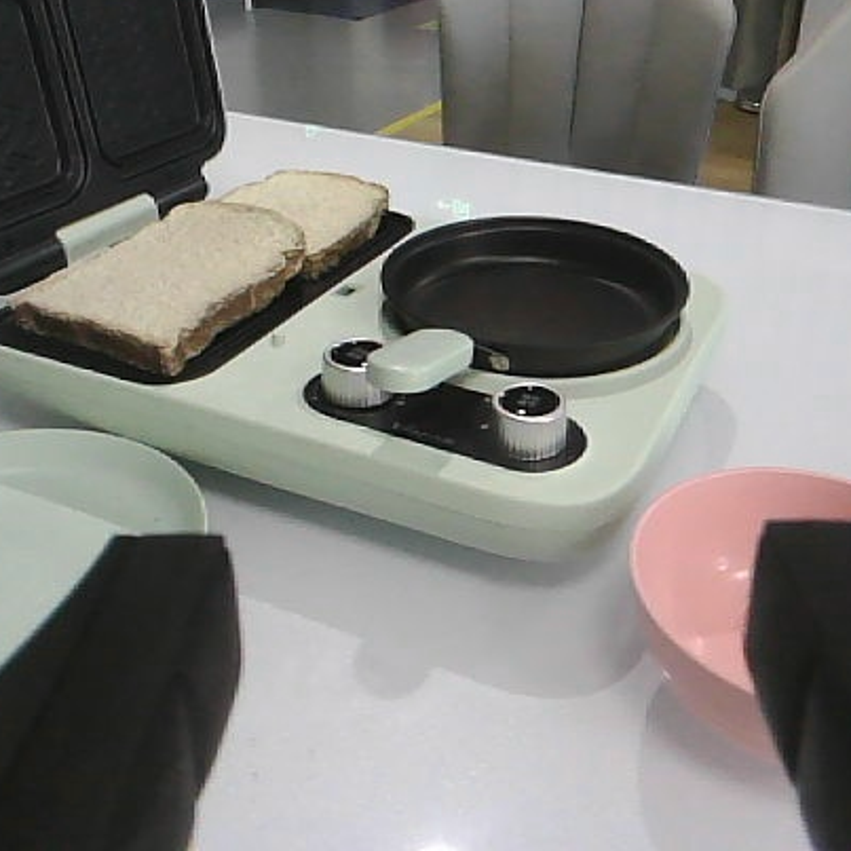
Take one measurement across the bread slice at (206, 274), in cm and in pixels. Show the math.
Actual span ≈ 13.1 cm
Endpoints: (79, 343), (295, 226)
Apparent span = √((295 - 79)² + (343 - 226)²) = 246 px
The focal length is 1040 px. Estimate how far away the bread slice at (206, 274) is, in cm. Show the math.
Depth = focal length × actual span / apparent span = 1040 × 13.1 / 246 = 55.4 cm
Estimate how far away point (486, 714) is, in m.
0.392
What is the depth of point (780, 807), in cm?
35.9
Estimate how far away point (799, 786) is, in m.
0.093
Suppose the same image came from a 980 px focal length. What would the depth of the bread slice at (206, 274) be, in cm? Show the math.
Depth = focal length × actual span / apparent span = 980 × 13.1 / 246 = 52.2 cm
